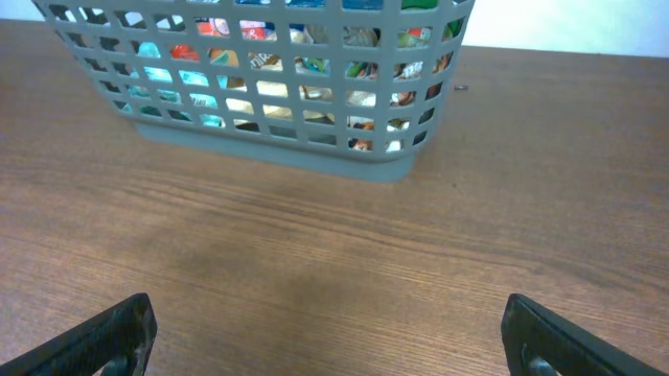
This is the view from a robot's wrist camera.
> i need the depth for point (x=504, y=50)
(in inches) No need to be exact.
21
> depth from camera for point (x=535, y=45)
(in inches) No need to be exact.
20
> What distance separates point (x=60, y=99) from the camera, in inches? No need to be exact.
18
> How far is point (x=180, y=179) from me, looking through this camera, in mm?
341
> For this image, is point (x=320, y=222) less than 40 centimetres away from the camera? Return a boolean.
True
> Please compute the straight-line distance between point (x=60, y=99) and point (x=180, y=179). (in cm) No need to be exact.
28
